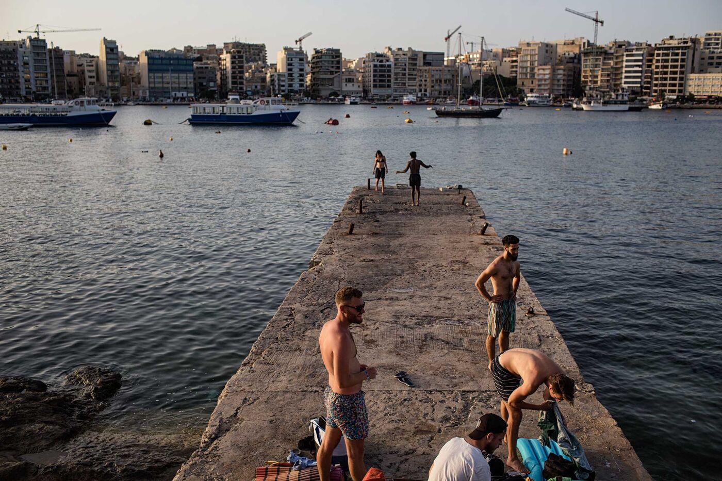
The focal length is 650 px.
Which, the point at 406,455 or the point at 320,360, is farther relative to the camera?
the point at 320,360

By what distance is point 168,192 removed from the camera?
31453 mm

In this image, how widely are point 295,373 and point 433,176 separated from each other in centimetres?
3180

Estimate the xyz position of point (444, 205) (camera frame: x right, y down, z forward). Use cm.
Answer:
(280, -117, 2158)

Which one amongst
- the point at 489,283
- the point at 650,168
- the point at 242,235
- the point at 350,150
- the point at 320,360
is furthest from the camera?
the point at 350,150

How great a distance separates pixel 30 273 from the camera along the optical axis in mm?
16875

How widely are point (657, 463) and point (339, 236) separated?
9959 mm

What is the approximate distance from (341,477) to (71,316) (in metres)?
9.84

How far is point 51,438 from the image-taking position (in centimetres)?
841

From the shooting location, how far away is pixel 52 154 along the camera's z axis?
168 ft

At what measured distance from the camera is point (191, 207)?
27.2 meters

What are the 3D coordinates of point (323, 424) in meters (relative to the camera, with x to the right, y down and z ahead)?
(-0.38, 1.86, 6.54)

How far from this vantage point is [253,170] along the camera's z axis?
134 ft

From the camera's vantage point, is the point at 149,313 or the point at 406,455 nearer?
the point at 406,455

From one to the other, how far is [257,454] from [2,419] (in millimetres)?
4397

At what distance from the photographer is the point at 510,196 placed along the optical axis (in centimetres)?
3086

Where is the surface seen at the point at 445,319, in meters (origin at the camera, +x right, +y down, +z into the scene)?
(1.36, 1.27, 10.40)

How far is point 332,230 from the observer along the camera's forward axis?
17734mm

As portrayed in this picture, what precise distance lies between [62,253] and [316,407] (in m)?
14.2

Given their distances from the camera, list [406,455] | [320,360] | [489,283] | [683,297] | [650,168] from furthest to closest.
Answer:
1. [650,168]
2. [683,297]
3. [489,283]
4. [320,360]
5. [406,455]

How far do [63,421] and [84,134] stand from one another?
71.5 metres

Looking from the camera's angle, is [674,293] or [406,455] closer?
[406,455]

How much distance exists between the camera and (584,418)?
730cm
